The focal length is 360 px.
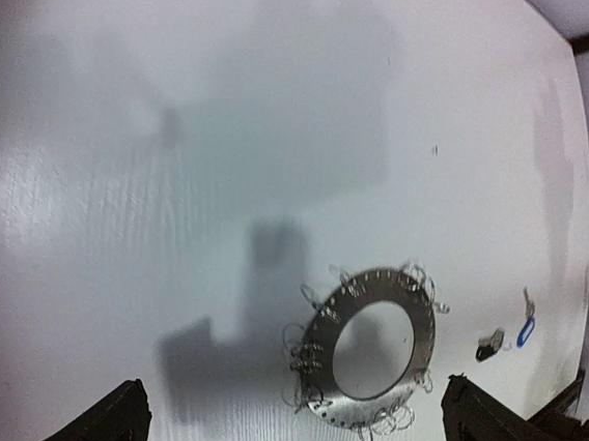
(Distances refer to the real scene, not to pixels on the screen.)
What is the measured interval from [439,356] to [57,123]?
0.36 m

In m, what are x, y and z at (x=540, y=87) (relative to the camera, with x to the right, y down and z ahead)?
(0.382, -0.204, 0.433)

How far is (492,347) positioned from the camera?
349mm

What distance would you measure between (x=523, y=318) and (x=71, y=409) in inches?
19.07

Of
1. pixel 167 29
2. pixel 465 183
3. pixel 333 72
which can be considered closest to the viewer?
pixel 167 29

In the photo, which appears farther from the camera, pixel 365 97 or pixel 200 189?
pixel 365 97

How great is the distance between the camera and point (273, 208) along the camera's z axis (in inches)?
9.23

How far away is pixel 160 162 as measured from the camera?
20.2cm

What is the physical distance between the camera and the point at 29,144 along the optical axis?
166 mm

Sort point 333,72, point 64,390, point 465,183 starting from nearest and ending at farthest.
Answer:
point 64,390
point 333,72
point 465,183

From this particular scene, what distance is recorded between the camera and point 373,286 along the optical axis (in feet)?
0.89

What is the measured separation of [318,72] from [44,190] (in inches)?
8.10

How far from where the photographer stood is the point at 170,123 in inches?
8.07

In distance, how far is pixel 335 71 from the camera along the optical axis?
259 millimetres

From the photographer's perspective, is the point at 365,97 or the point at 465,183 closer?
the point at 365,97

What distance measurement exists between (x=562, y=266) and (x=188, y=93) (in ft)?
1.85

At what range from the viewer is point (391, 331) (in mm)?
279

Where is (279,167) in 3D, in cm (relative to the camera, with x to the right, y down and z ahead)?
(-1.0, -3.6, 23.7)

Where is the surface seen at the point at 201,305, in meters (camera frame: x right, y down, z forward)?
(-0.057, 0.053, 0.212)

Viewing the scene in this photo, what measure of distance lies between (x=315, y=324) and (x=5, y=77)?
26.8 centimetres

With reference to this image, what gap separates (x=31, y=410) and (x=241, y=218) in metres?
0.19

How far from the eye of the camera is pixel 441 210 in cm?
30.7

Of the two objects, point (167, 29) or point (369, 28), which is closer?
point (167, 29)
